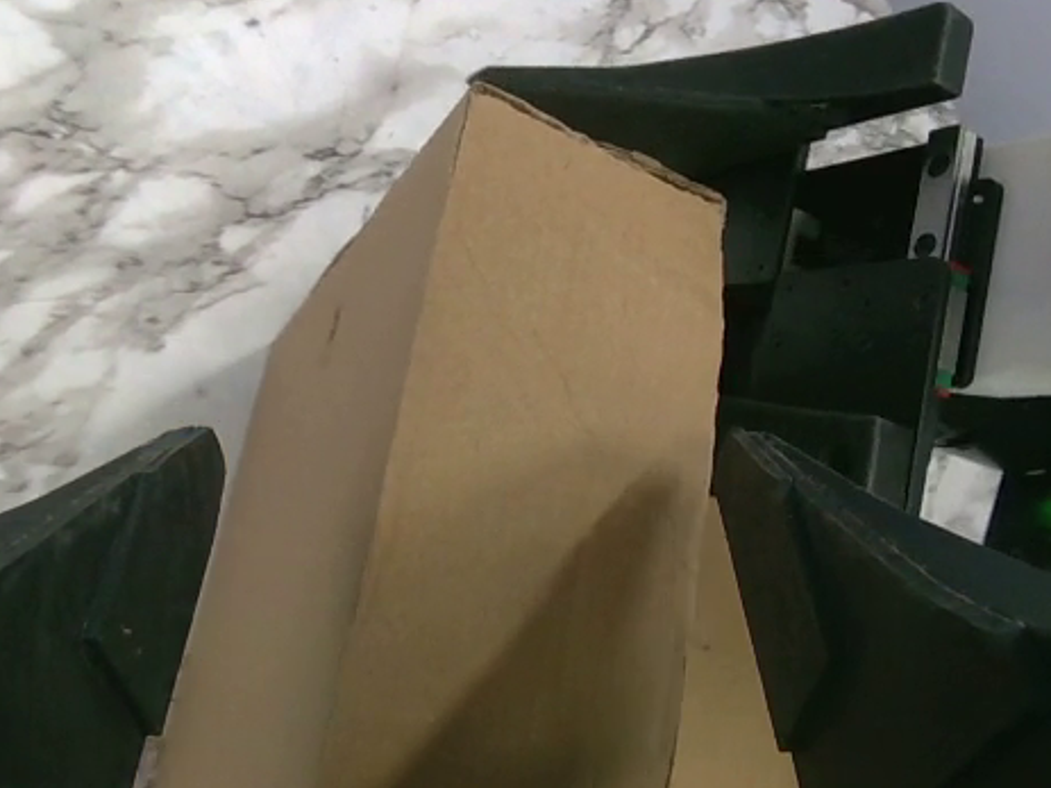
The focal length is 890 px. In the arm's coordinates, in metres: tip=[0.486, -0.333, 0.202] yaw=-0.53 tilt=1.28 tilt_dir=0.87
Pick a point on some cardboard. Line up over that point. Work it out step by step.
Cardboard: pixel (434, 675)
Spot straight below the gripper: (468, 453)
Offset right in the image ≈ -0.006 m
Offset up in the image ≈ -0.035 m
Image right, in the arm's axes = (cos(yaw), sin(yaw)) = (cos(-0.53), sin(-0.53)) = (0.863, -0.506)
Image up, in the arm's axes = (-sin(yaw), cos(yaw)) = (0.506, 0.863)
Move = offset right × image right + offset up × image up = -0.006 × (0.863, -0.506) + (-0.035) × (0.506, 0.863) = (-0.023, -0.027) m
Goal = tip + move = (0.486, -0.333) + (-0.023, -0.027) = (0.463, -0.360) m
Distance to move = √((-0.023)² + (-0.027)²) = 0.035 m
Already lined up (within 0.02 m)? 0.035 ≥ 0.02, so no
